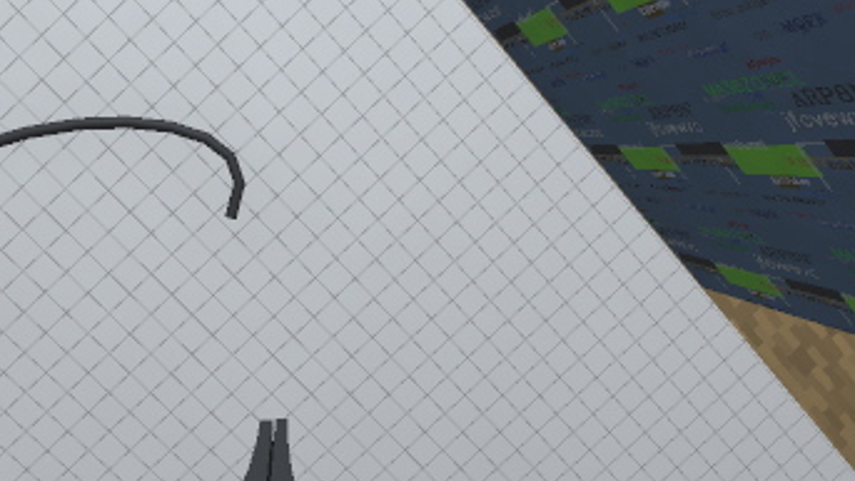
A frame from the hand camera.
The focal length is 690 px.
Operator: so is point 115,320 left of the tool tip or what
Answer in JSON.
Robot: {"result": true}
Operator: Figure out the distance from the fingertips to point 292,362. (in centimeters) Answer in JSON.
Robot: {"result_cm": 12.2}
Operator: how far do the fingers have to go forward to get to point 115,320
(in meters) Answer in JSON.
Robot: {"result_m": 0.112}
